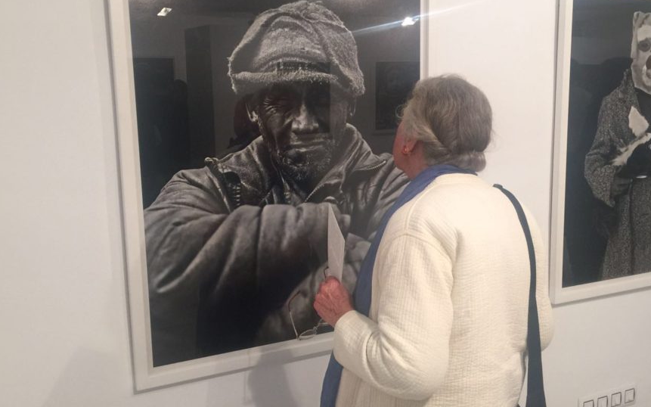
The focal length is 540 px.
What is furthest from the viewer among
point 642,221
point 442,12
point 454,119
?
point 642,221

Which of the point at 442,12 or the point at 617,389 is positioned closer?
the point at 442,12

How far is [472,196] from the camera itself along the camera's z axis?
0.99 metres

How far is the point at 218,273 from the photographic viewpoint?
130 centimetres

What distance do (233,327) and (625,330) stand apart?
1.43m

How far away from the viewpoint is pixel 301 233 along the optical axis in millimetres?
1364

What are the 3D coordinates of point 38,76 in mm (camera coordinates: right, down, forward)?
(-580, -257, 1101)

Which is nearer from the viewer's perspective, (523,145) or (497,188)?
(497,188)

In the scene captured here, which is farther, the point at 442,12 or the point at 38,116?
the point at 442,12

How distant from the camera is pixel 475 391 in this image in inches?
39.9

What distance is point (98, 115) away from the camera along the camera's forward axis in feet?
3.79

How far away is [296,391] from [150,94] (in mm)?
849

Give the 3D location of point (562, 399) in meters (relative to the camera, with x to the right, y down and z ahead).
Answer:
(0.82, 0.68, 1.84)

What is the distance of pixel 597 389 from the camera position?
1.89 metres

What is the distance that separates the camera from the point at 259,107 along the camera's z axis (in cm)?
127

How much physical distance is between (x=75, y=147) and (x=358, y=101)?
667 mm

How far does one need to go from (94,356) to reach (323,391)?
1.73ft

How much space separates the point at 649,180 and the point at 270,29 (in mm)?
1365

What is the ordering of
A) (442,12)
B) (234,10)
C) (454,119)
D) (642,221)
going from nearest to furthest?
1. (454,119)
2. (234,10)
3. (442,12)
4. (642,221)

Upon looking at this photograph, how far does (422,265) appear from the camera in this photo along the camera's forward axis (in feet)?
3.01

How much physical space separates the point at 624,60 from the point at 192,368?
157cm

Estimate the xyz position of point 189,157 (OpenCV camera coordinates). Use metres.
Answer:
(-0.31, -0.10, 1.24)

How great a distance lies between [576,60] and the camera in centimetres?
161
